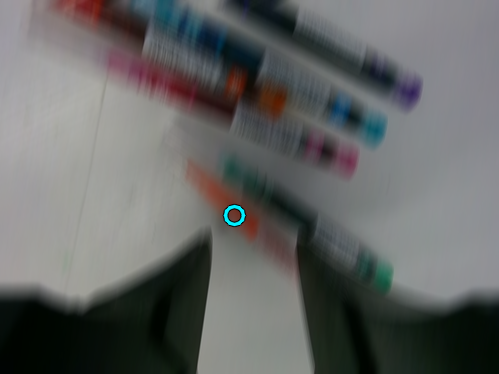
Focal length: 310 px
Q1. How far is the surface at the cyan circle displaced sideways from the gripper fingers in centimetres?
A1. left: 0.9

